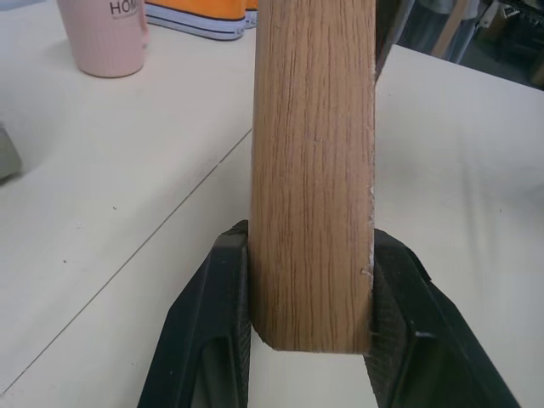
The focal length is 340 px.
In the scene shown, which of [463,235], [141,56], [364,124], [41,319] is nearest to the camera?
[364,124]

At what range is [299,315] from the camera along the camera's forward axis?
0.248 feet

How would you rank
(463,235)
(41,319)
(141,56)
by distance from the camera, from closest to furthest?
(41,319)
(463,235)
(141,56)

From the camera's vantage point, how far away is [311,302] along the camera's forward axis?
7.5cm

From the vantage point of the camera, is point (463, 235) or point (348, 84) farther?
point (463, 235)

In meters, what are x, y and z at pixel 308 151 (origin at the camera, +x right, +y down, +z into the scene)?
(0.009, -0.013, 0.078)

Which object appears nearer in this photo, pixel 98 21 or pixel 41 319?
pixel 41 319

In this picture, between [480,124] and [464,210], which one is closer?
[464,210]

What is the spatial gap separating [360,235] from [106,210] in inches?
8.65

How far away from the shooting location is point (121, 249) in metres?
0.23

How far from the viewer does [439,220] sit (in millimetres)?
288

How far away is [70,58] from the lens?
380mm

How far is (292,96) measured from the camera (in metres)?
0.08

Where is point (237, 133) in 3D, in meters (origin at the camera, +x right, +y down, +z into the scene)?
(-0.032, -0.071, 0.326)

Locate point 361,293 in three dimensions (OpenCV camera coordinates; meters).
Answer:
(0.020, 0.019, 0.074)

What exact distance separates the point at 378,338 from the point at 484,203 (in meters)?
0.30

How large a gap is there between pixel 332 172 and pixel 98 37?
1.152 ft

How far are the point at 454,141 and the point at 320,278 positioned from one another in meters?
0.37

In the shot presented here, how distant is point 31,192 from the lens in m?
0.24

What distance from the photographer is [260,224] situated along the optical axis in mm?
79

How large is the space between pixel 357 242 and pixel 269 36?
56 millimetres

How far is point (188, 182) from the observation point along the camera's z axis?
0.27 meters

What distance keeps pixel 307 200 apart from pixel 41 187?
0.25 meters
